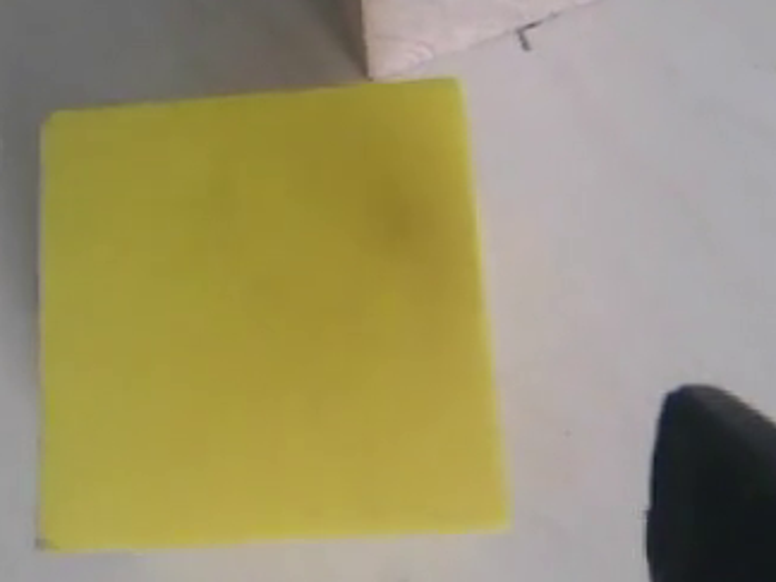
> how much to nudge the hand left or right for the bright yellow cube at <267, 355>
Left by 0.3 cm.
> How far is the bright yellow cube at <267, 355> beyond where the jaws currently end, along the gripper axis?
3.4 cm.
